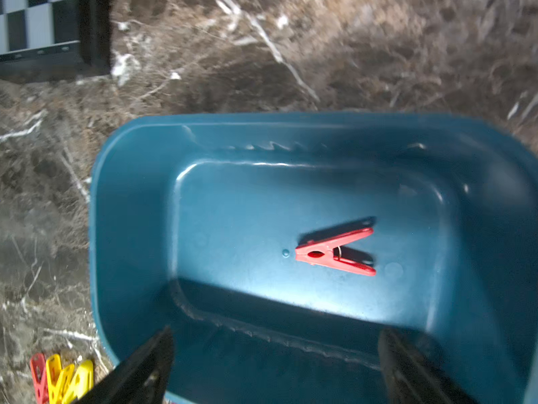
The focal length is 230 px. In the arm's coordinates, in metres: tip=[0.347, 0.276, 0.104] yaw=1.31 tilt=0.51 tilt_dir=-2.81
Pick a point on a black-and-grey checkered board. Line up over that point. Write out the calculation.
Black-and-grey checkered board: pixel (21, 24)
Going straight down, the gripper lands at: (309, 271)
Offset right in the picture ≈ -0.262 m
Offset up in the picture ≈ 0.201 m
Picture right, in the arm's axes = (cos(yaw), sin(yaw)) = (cos(1.31), sin(1.31)) = (0.258, 0.966)
Picture up, in the arm's axes = (-sin(yaw), cos(yaw)) = (-0.966, 0.258)
Move = offset right · picture right + offset up · picture up = -0.262 · (0.258, 0.966) + 0.201 · (-0.966, 0.258) = (-0.262, -0.201) m
New position = tip + move = (0.347, 0.276) + (-0.262, -0.201) = (0.085, 0.075) m
Distance to move = √((-0.262)² + (-0.201)²) = 0.330 m
Lined up already (within 0.02 m)? 0.330 ≥ 0.02, so no
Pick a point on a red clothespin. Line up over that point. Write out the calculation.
Red clothespin: pixel (312, 253)
Going straight down, the gripper lands at: (309, 271)
Offset right in the picture ≈ 0.004 m
Offset up in the picture ≈ 0.016 m
Picture right, in the arm's axes = (cos(yaw), sin(yaw)) = (cos(1.31), sin(1.31)) = (0.258, 0.966)
Picture up, in the arm's axes = (-sin(yaw), cos(yaw)) = (-0.966, 0.258)
Move = offset right · picture right + offset up · picture up = 0.004 · (0.258, 0.966) + 0.016 · (-0.966, 0.258) = (-0.014, 0.008) m
New position = tip + move = (0.347, 0.276) + (-0.014, 0.008) = (0.333, 0.284) m
Distance to move = √((-0.014)² + 0.008²) = 0.016 m
Lined up already (within 0.02 m)? 0.016 < 0.02, so yes
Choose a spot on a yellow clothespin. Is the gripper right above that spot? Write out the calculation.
Yellow clothespin: pixel (81, 383)
Going straight down, the gripper lands at: (309, 271)
Offset right in the picture ≈ -0.250 m
Offset up in the picture ≈ -0.140 m
Picture right, in the arm's axes = (cos(yaw), sin(yaw)) = (cos(1.31), sin(1.31)) = (0.258, 0.966)
Picture up, in the arm's axes = (-sin(yaw), cos(yaw)) = (-0.966, 0.258)
Move = offset right · picture right + offset up · picture up = -0.250 · (0.258, 0.966) + (-0.140) · (-0.966, 0.258) = (0.071, -0.278) m
New position = tip + move = (0.347, 0.276) + (0.071, -0.278) = (0.418, -0.002) m
Distance to move = √(0.071² + (-0.278)²) = 0.287 m
Lined up (within 0.02 m)? 0.287 ≥ 0.02, so no
